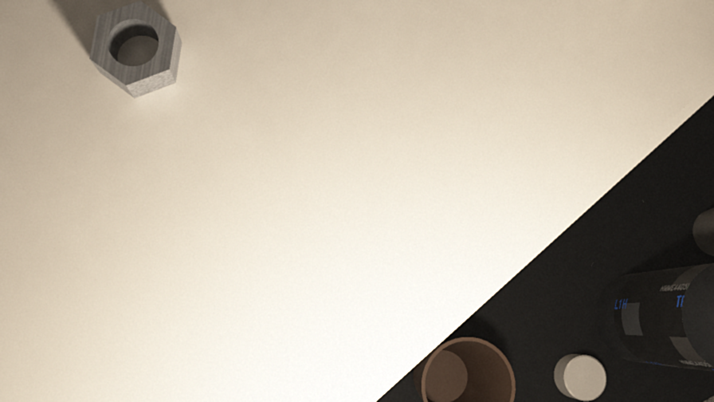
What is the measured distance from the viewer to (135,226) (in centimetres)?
23.0

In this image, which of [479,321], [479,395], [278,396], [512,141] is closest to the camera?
[278,396]

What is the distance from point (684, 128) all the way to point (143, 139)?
662mm

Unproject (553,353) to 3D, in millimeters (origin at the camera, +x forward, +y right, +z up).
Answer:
(686, 195, -151)

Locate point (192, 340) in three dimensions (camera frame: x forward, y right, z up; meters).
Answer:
(0.226, -0.054, -0.046)

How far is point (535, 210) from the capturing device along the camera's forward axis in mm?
245

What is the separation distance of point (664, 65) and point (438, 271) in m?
0.117

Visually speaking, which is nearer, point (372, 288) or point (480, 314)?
point (372, 288)

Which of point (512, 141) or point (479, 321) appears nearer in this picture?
point (512, 141)

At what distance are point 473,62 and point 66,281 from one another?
15.9 cm

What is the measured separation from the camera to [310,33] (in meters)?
0.247

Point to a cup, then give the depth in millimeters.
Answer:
(464,373), 670 millimeters

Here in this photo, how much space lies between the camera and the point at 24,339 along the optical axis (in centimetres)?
22.1

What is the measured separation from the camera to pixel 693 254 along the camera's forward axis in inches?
28.29

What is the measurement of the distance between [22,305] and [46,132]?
0.057 meters

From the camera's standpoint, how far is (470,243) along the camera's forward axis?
24.1cm

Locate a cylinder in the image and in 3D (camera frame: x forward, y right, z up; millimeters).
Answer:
(580,376), at (657, 212, -167)

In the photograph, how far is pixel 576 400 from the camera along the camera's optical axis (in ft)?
2.234

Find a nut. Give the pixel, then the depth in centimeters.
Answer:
[127,29], 23.3 centimeters

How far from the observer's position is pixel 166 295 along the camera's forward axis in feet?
0.746
